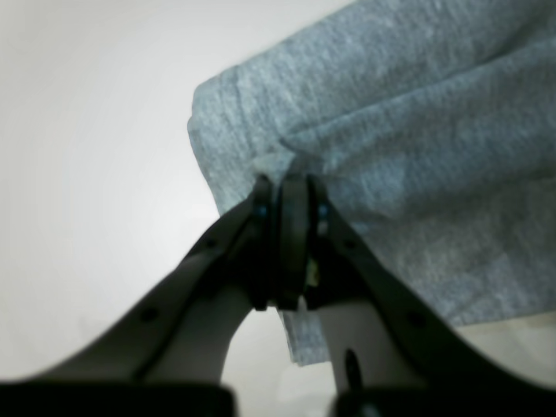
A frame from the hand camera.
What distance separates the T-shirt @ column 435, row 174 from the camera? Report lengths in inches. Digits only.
5.5
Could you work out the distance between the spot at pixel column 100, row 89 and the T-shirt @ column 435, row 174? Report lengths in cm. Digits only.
18.8
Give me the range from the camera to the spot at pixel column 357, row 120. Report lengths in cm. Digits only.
14.2
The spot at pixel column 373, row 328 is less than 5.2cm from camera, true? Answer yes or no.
no
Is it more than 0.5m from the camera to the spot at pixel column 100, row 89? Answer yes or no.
no
